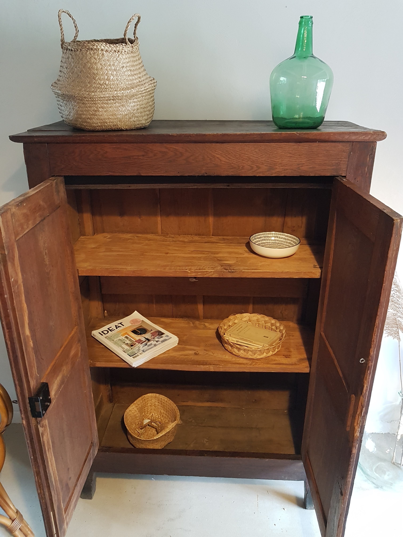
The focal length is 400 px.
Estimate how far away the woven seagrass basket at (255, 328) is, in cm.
156.7
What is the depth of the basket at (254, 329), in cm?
156.7
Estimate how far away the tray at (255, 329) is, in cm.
156.7
